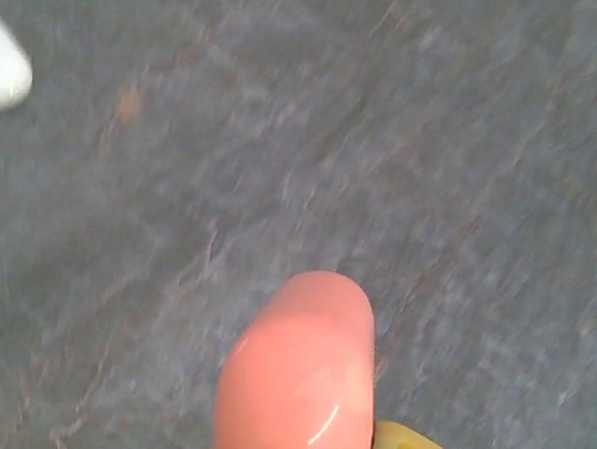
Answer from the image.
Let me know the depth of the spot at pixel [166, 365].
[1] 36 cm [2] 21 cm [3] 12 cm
[2] 21 cm
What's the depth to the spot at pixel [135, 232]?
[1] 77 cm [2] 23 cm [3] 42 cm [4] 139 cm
[2] 23 cm
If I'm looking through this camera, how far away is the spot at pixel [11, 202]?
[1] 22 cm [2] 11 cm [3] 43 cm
[1] 22 cm
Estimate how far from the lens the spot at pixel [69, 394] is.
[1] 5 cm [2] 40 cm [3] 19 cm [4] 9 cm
[3] 19 cm
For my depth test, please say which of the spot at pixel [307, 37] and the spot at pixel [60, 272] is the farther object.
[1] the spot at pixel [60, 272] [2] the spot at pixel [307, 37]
[2] the spot at pixel [307, 37]
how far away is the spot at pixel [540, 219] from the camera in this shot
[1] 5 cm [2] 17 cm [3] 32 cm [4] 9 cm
[3] 32 cm
